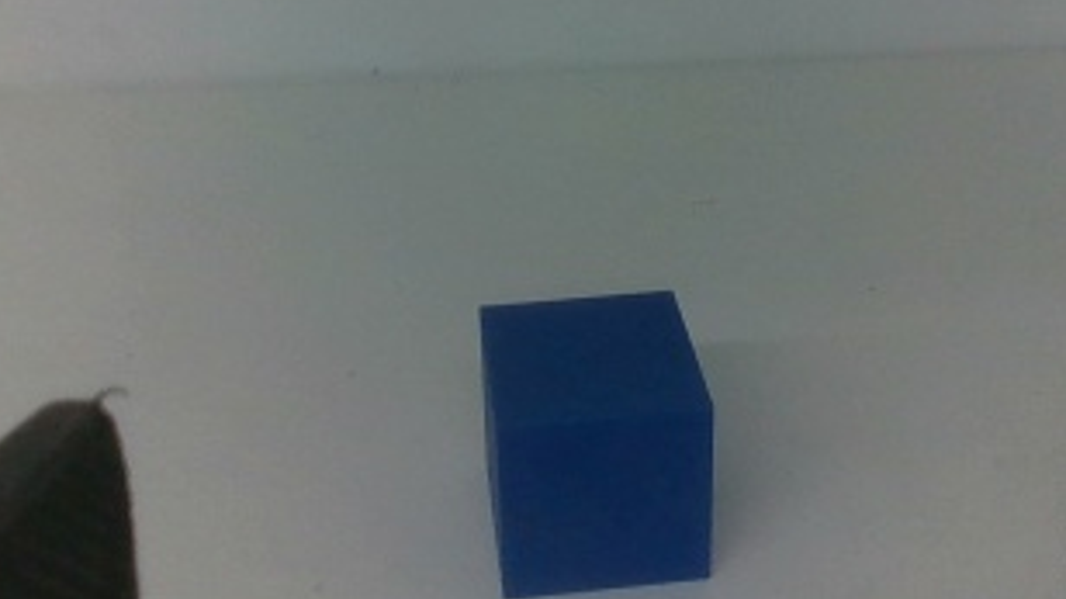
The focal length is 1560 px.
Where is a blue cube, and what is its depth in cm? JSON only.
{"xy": [597, 389], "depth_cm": 35.9}
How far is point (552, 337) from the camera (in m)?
0.378
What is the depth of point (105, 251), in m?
0.523
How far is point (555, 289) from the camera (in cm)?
49.3
